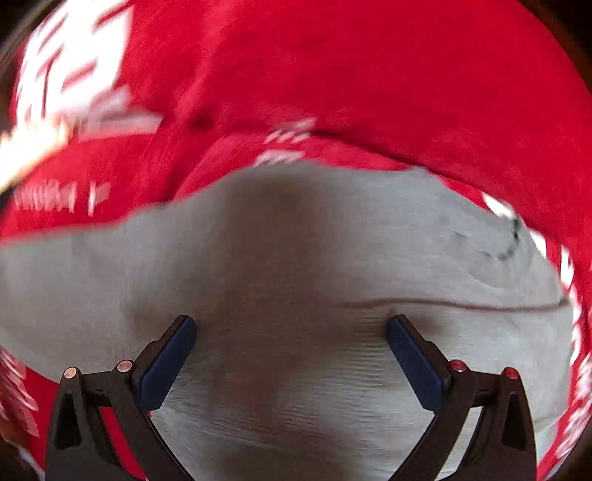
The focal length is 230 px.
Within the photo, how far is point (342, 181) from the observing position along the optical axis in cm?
14.1

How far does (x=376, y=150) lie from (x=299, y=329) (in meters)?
0.15

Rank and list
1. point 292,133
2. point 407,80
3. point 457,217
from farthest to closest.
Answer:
point 292,133 → point 457,217 → point 407,80

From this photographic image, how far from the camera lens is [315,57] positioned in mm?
101

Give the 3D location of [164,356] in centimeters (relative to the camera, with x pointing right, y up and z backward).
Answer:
(-5.2, -4.2, -7.6)

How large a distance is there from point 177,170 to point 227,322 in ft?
0.49

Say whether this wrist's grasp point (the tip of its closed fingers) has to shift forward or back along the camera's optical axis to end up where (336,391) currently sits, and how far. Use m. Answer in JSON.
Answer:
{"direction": "back", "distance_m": 0.027}

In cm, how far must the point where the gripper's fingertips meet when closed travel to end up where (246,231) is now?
5.7

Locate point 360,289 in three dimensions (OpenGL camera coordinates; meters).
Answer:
(0.038, -0.020, -0.121)

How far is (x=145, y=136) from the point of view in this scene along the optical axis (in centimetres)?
20.0

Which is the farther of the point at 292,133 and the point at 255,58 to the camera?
the point at 292,133

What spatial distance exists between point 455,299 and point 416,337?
56 millimetres

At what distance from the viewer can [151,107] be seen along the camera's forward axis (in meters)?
0.16

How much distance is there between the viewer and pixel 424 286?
0.393 ft

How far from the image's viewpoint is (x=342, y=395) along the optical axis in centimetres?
10.1

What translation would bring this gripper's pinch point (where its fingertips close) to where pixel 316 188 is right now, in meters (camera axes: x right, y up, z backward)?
(0.014, 0.077, -0.010)

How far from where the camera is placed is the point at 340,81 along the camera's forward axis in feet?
0.37

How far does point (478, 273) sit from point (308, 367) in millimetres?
132

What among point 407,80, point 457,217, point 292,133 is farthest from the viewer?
point 292,133

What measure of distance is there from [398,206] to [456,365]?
10.3 centimetres

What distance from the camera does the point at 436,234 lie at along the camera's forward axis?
0.426ft

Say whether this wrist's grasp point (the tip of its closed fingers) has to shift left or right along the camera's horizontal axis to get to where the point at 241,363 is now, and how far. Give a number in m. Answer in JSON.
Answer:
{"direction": "left", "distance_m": 0.028}

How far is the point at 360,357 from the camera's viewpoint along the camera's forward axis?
109 mm

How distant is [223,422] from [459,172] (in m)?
0.24

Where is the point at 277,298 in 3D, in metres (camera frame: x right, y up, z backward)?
(-0.007, -0.024, -0.120)

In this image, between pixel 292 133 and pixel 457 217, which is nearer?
pixel 457 217

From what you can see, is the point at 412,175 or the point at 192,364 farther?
the point at 412,175
